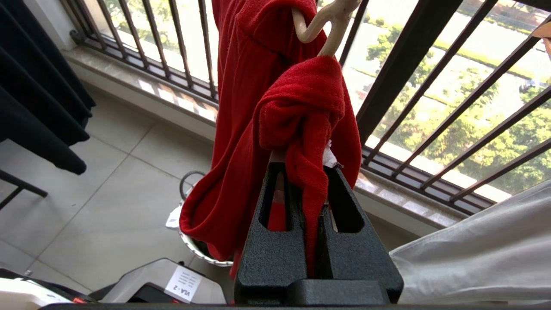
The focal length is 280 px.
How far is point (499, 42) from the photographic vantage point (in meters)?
0.67

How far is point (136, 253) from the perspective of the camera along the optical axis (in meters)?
1.25

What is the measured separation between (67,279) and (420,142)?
1.55 meters

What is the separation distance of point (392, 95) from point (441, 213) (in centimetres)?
56.6

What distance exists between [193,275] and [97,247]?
0.56 meters

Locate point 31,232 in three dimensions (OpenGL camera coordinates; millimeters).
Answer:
(-1132, -358, -1266)

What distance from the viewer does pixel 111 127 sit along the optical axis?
1.56m

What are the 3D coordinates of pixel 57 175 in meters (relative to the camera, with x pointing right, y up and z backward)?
(-1.127, -0.106, -1.410)

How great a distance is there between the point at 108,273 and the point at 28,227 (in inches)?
18.39

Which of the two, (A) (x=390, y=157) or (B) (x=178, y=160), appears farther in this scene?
(B) (x=178, y=160)

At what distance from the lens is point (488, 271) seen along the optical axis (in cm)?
50.9

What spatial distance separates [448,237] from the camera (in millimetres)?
675

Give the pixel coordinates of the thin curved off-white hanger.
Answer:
(320, 26)

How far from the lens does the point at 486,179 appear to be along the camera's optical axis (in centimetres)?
98.4

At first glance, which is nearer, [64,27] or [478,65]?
[478,65]

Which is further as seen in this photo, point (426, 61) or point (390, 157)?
point (390, 157)

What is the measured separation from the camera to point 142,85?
4.562 feet

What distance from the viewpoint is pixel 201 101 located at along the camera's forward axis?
1.36 metres
